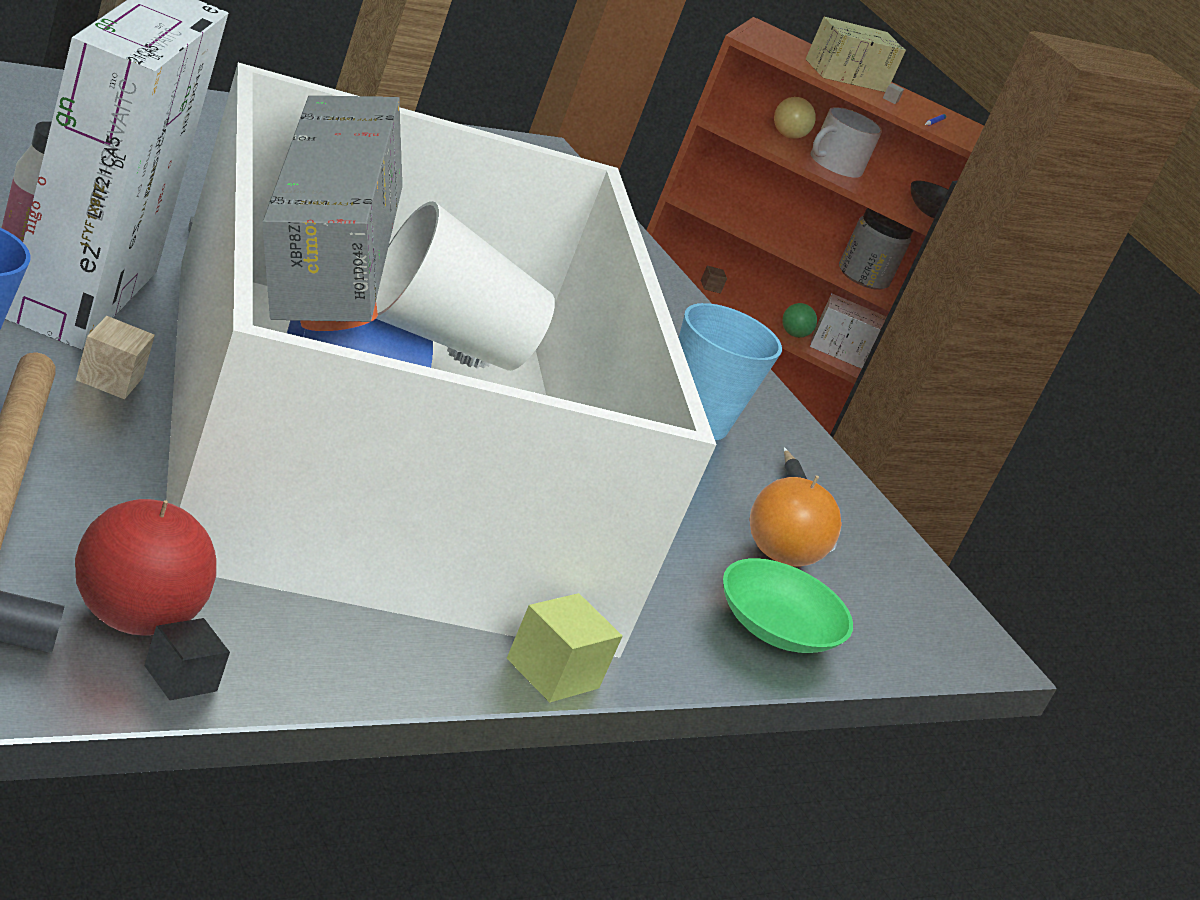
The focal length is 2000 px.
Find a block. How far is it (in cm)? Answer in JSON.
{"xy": [115, 357], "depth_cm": 134.2}
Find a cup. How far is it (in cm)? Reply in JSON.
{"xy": [724, 368], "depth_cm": 156.0}
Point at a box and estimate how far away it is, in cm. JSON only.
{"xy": [334, 210], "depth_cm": 127.6}
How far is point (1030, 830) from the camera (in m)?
2.861
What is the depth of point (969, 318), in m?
2.891
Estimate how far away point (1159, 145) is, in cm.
285.3
